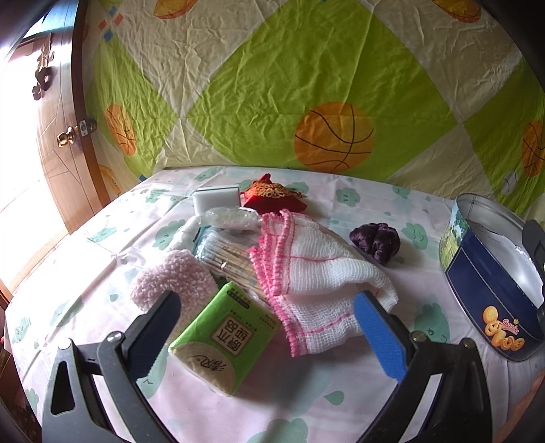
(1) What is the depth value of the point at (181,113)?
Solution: ~37.6 cm
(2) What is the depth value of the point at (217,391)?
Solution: ~10.4 cm
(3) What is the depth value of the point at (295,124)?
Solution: ~33.5 cm
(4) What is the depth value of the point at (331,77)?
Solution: ~25.9 cm
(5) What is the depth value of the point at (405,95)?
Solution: ~23.0 cm
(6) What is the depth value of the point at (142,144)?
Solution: ~45.6 cm
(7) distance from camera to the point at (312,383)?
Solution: ~11.9 cm
